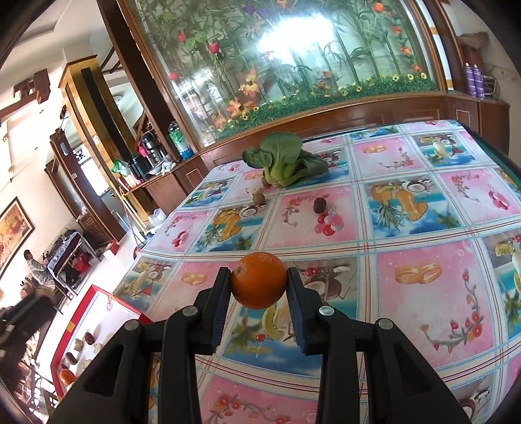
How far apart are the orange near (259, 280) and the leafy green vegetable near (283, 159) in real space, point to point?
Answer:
27.7 cm
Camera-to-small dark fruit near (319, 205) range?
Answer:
26.2 cm
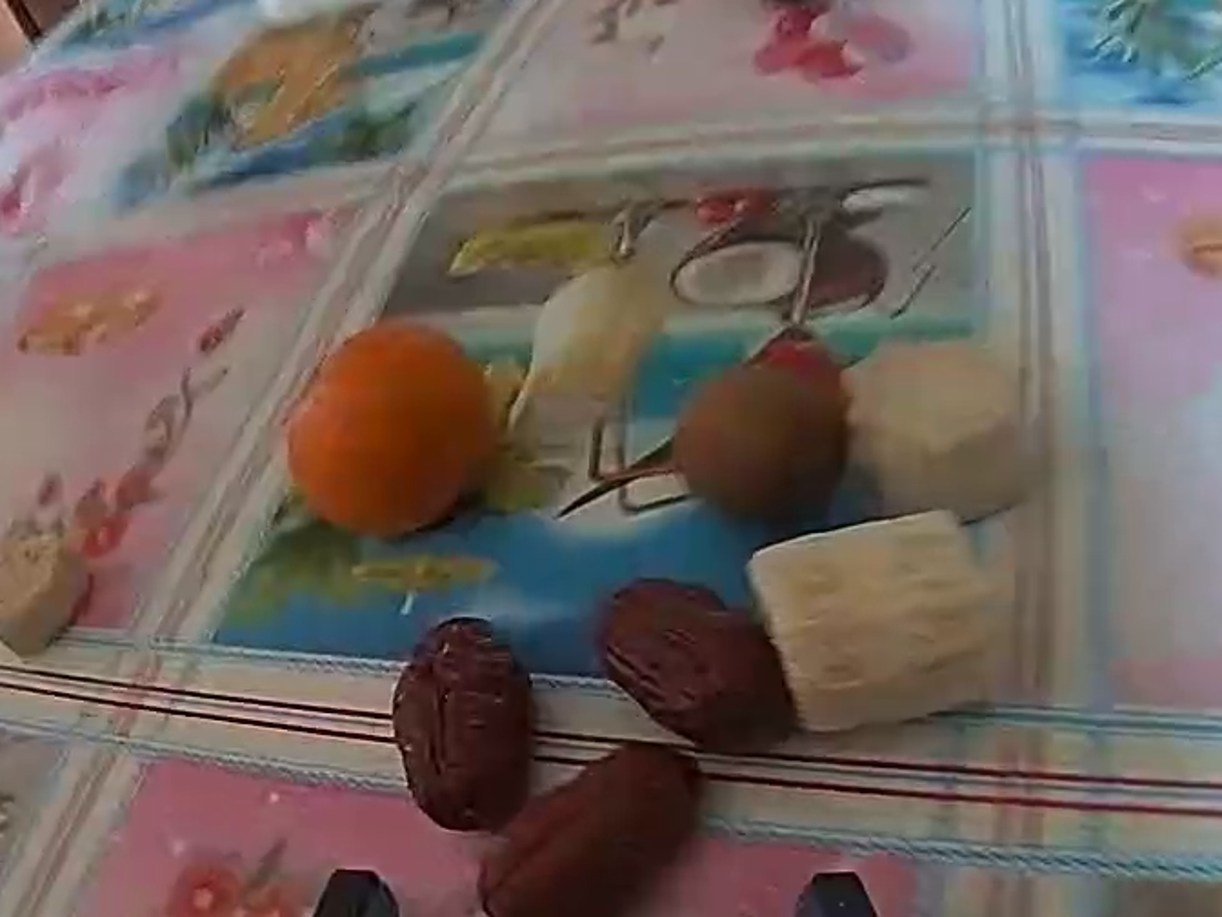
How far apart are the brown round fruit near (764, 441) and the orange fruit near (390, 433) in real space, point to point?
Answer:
5.5 cm
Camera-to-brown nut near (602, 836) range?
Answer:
12.6 cm
